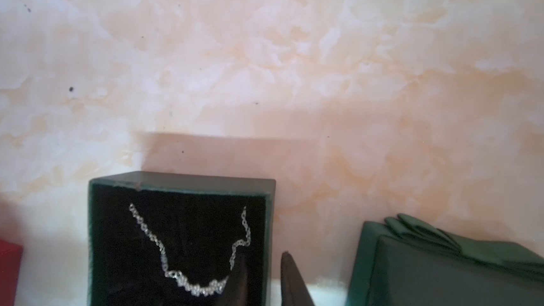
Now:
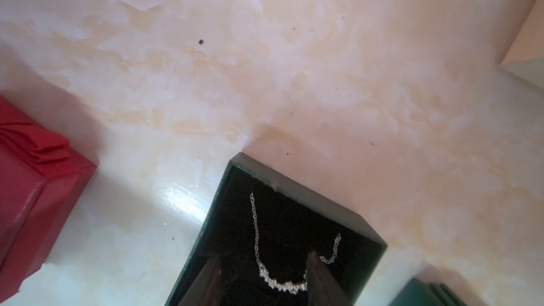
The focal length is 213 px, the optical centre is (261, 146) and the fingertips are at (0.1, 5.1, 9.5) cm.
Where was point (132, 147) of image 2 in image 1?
[48, 213]
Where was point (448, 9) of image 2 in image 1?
out of view
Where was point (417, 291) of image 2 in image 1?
[368, 235]
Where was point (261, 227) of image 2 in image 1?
[161, 236]
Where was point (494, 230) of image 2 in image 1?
[423, 129]
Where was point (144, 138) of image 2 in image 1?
[54, 199]
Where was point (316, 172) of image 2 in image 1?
[216, 156]
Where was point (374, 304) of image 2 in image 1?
[338, 270]
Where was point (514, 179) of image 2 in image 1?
[415, 67]
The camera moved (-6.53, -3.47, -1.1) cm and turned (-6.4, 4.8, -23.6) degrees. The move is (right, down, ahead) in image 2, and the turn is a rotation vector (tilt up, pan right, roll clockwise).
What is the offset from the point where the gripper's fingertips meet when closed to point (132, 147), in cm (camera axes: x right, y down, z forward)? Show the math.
Same point in image 1: (48, 213)
Lens distortion: small
With the camera's turn undone = (48, 213) rotated by (6.4, -4.8, 23.6) degrees = (5, 92)
Parallax in x = 5 - 132 = -127 px
Pixels from centre = 5 - 261 = -256 px
Depth = (focal length · move right - pixels from centre · move ahead) / parallax = (213 · (-6.53) - (-256) · (-1.1)) / (-127) = (-1390.89 - 281.6) / (-127) = -1672.49 / (-127) = 13.2 cm
Right of the camera = (x - centre x) · depth / focal length = (132 - 261) · 13.2 / 213 = -8.0 cm
Down from the camera = (y - centre y) · depth / focal length = (147 - 146) · 13.2 / 213 = 0.1 cm
From the fingertips = (right, down, depth) - fingertips = (-8.0, 0.1, 13.2) - (0.1, 5.1, 9.5) = (-8.1, -5.0, 3.7) cm
Between the fingers? no
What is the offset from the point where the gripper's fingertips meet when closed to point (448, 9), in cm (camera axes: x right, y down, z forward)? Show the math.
Same point in image 1: out of view, so can't triangulate
Estimated depth ≈ 11.7 cm
Right of the camera ≈ 10.3 cm
Down from the camera ≈ -7.0 cm
From the fingertips = (right, down, depth) - fingertips = (10.3, -7.0, 11.7) - (0.1, 5.1, 9.5) = (10.2, -12.1, 2.2) cm
Between the fingers? no
